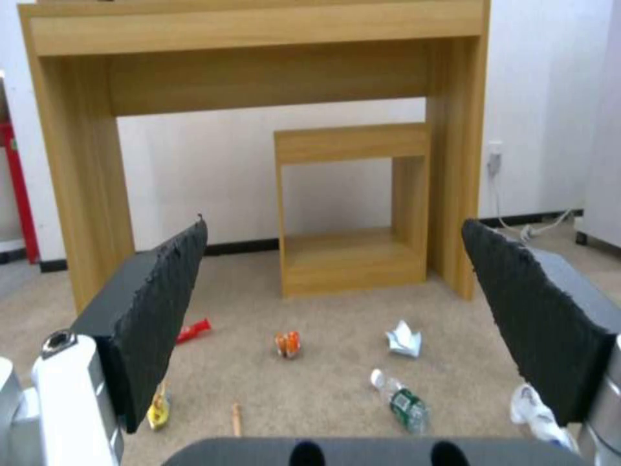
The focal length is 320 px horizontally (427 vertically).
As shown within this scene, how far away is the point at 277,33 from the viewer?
3.059 ft

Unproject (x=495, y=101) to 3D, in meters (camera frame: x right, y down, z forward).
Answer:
(0.991, -0.530, 1.656)

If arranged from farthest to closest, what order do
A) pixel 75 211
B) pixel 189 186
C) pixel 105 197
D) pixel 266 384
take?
pixel 189 186 > pixel 105 197 > pixel 75 211 > pixel 266 384

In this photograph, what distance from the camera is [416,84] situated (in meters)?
1.31

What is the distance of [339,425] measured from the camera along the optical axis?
698mm

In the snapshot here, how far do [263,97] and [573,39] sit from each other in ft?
5.39

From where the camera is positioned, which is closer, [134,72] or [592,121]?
[134,72]

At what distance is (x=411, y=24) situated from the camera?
96.1cm

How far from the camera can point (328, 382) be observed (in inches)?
31.95

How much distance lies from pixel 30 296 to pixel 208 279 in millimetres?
763

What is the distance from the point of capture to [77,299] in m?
1.00

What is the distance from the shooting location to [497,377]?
793 mm

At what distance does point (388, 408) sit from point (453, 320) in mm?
415

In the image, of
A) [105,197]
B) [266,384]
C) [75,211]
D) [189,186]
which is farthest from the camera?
[189,186]

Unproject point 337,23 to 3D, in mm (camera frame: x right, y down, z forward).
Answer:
(79, -479, 944)

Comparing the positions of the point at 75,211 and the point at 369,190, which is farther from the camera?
the point at 369,190

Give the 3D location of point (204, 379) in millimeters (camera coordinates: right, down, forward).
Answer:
(-291, 301, 847)

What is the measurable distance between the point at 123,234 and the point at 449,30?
52.57 inches

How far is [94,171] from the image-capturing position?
3.581 feet

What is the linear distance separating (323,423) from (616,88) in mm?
1576

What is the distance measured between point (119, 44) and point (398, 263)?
3.576ft

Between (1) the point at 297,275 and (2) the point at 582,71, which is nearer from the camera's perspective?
(1) the point at 297,275

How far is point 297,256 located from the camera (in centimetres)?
132.6
